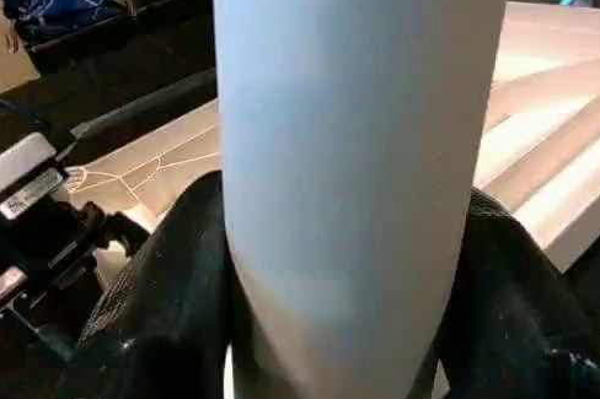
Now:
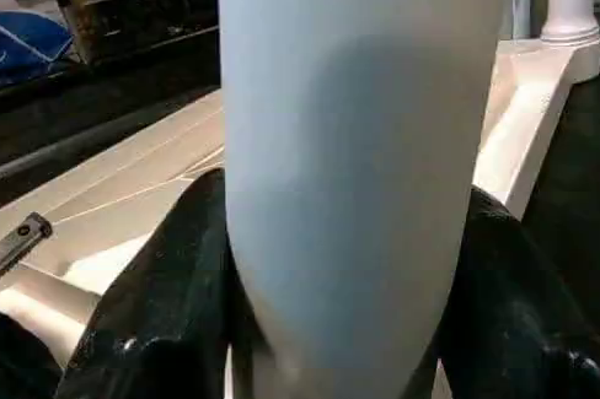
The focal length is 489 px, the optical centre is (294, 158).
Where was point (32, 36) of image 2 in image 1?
out of view
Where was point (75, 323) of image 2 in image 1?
hidden
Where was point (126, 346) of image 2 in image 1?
on the gripper
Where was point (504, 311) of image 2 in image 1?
on the gripper
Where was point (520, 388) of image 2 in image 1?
on the gripper
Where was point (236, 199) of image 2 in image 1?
on the gripper
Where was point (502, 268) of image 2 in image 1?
on the gripper
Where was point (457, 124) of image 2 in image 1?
on the gripper
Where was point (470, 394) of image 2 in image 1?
on the gripper
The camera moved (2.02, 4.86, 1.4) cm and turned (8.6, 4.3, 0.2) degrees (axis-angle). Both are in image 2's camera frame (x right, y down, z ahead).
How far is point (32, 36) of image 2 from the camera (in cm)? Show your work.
Match in image 1: out of view, so can't triangulate
Depth ≈ 135.7 cm
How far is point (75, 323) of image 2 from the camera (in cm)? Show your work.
Match in image 1: hidden, so can't triangulate
Depth ≈ 30.5 cm
